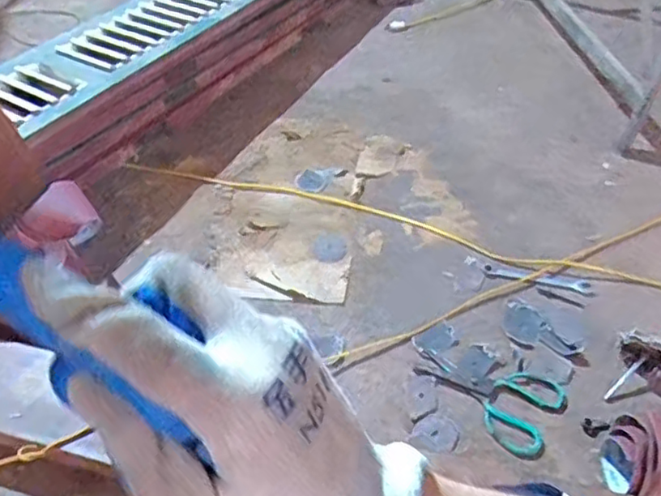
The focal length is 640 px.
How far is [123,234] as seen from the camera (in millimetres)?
1325

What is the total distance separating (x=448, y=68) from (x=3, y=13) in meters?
1.484

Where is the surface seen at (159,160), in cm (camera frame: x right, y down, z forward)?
(-39.9, -20.5, 148.9)

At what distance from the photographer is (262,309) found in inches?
45.29

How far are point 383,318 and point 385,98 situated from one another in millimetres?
697

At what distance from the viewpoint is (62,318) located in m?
0.168

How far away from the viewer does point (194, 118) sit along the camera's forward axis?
153.5cm

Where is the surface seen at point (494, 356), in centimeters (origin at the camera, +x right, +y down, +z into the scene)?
(26.4, 17.4, 103.0)

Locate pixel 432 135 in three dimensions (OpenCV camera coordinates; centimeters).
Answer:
(23.3, -25.6, 145.5)

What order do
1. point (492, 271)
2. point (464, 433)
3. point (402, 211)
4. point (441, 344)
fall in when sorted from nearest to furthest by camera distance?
point (464, 433)
point (441, 344)
point (492, 271)
point (402, 211)

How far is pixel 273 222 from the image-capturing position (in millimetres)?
1299

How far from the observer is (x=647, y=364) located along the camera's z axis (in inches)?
37.91

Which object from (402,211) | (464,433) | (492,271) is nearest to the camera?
(464,433)

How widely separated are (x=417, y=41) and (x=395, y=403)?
3.966 ft

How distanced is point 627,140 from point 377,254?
2.062ft

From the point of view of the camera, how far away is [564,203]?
1.295 m

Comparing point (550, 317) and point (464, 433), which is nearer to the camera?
point (464, 433)

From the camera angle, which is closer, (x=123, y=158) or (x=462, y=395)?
(x=462, y=395)

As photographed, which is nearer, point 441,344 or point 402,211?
point 441,344

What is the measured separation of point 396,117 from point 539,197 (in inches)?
15.95

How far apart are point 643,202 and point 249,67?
968 millimetres

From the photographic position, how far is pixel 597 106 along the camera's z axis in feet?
4.809

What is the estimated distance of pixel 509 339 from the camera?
104.5 cm
